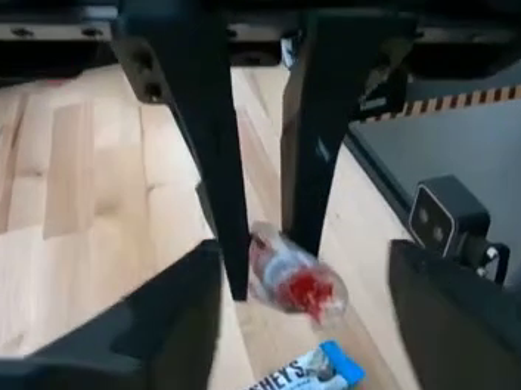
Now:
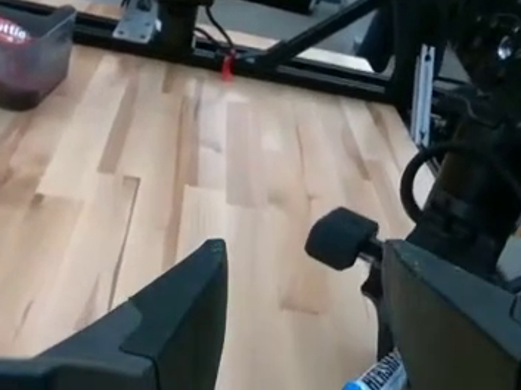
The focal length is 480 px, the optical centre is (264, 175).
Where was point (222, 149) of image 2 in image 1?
[43, 172]
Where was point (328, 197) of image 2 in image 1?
[174, 179]
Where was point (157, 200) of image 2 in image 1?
out of view
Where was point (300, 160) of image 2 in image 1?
[141, 145]
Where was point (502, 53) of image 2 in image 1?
moved
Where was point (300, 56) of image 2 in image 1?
hidden
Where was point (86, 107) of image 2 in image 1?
out of view
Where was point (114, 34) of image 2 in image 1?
out of view
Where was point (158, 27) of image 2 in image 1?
out of view
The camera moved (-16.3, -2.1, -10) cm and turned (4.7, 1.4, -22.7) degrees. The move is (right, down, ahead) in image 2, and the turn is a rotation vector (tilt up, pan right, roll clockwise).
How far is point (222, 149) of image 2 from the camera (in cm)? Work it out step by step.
Same point in image 1: (43, 172)
Lens distortion: small
With the camera's turn undone = (43, 172) rotated by (-4.7, -1.4, 22.7) degrees = (41, 123)
Parallax in x = 41 - 222 = -181 px
Pixels from centre = 41 - 264 = -223 px
Depth = (focal length × move right - pixels from centre × move ahead) / parallax = (480 × (-16.3) - (-223) × (-10)) / (-181) = (-7824 - 2230) / (-181) = -10054 / (-181) = 55.5 cm
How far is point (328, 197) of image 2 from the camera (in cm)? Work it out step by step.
Same point in image 1: (174, 179)
Lens distortion: small
With the camera's turn undone = (174, 179) rotated by (-4.7, -1.4, 22.7) degrees = (160, 180)
Parallax in x = 160 - 328 = -168 px
Pixels from centre = 160 - 264 = -104 px
Depth = (focal length × move right - pixels from centre × move ahead) / parallax = (480 × (-16.3) - (-104) × (-10)) / (-168) = (-7824 - 1040) / (-168) = -8864 / (-168) = 52.8 cm
